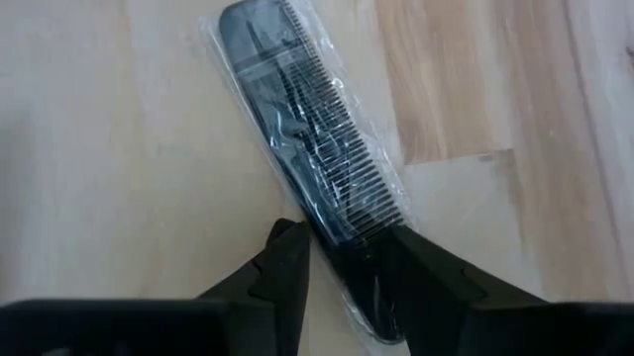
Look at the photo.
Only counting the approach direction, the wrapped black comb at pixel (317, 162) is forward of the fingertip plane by 0.8 cm.
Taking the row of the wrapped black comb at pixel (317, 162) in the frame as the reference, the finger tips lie below it.
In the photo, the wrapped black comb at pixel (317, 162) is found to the left of the gripper.
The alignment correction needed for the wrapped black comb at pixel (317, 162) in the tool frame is 1.0 cm left and 2.3 cm up.
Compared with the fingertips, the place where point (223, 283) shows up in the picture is lower.
